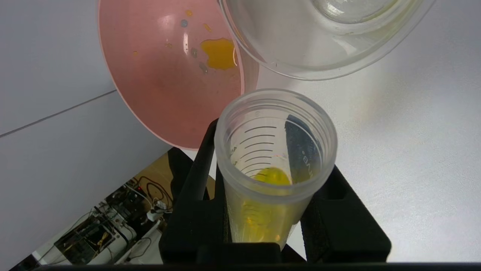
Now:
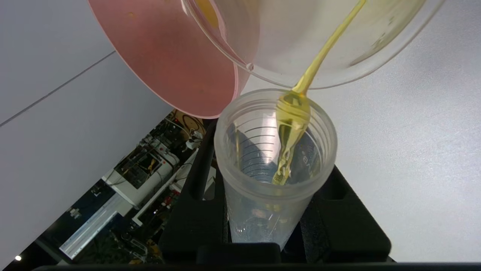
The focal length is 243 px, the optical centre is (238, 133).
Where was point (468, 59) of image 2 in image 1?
[430, 98]
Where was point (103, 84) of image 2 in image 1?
[80, 127]
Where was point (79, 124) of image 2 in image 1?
[41, 169]
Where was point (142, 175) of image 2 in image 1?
[89, 252]
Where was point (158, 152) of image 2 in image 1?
[113, 224]
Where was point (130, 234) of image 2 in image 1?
out of view
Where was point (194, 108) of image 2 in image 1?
[186, 142]
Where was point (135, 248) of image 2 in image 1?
out of view
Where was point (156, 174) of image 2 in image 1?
[106, 251]
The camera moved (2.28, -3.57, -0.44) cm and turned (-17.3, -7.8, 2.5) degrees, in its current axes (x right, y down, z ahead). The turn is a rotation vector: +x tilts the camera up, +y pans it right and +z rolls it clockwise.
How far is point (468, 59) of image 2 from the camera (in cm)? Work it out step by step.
Match in image 1: (430, 98)
Lens distortion: small
With the camera's turn undone = (430, 98) rotated by (17.3, 7.8, -2.5) degrees = (514, -6)
Disparity in y = -6 - 59 = -65 px
Pixels from centre = -6 - 133 = -139 px
Depth = (focal length × move down - pixels from centre × move ahead) / disparity = (243 × (-3.57) - (-139) × (-0.44)) / (-65) = (-867.51 - 61.16) / (-65) = -928.67 / (-65) = 14.3 cm
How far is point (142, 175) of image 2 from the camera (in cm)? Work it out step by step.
Match in image 1: (89, 252)
Lens distortion: small
With the camera's turn undone = (89, 252) rotated by (17.3, 7.8, -2.5) degrees = (145, 171)
Disparity in y = 171 - 175 = -4 px, too small to triangulate
Estimated depth ≈ 254.7 cm
